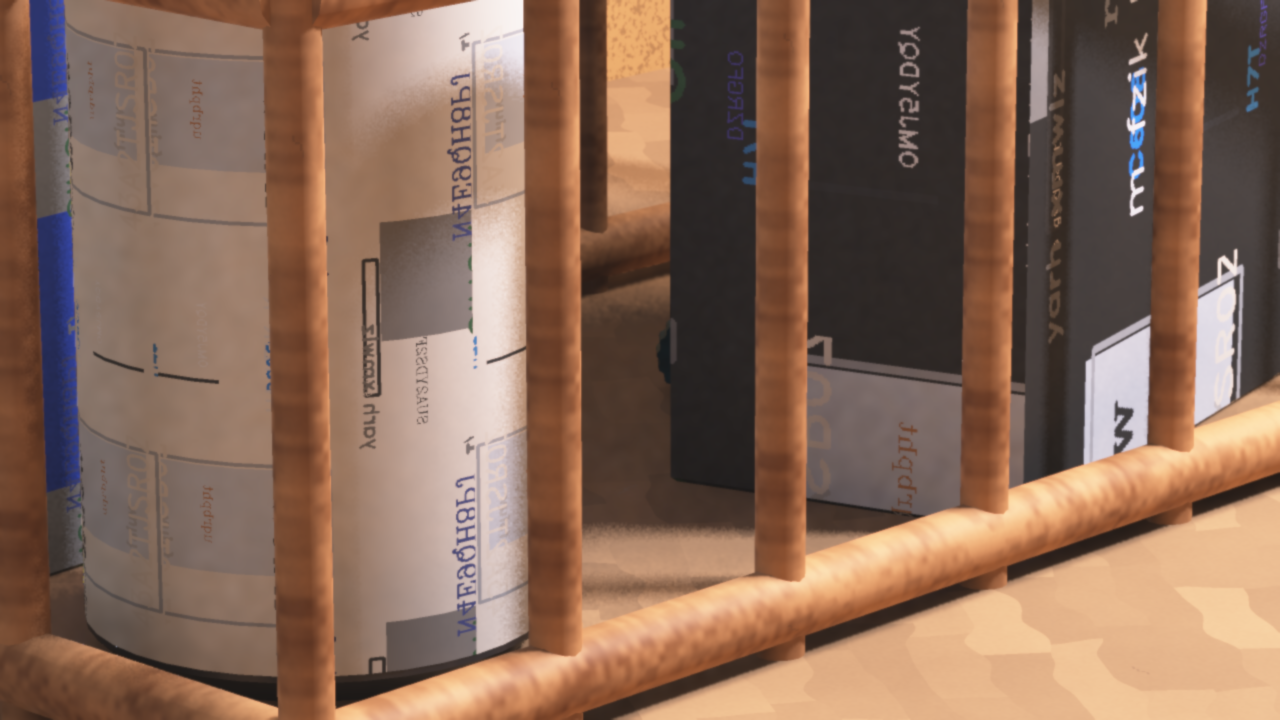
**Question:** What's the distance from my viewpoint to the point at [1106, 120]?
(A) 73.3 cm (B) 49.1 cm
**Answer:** (A) 73.3 cm

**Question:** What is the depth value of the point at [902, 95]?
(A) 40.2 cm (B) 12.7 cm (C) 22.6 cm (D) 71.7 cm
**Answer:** (D) 71.7 cm

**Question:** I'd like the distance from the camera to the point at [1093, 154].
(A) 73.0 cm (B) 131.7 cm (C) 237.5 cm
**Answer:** (A) 73.0 cm

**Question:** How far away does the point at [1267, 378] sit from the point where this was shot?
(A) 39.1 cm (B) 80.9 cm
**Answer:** (B) 80.9 cm

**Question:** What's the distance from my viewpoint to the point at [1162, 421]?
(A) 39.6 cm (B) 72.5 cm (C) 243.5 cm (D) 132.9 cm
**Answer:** (B) 72.5 cm

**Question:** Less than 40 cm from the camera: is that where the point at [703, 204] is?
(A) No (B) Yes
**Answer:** (A) No

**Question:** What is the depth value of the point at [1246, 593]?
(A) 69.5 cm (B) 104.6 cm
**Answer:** (A) 69.5 cm

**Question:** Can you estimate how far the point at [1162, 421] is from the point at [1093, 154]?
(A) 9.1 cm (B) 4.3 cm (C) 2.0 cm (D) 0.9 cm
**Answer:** (B) 4.3 cm

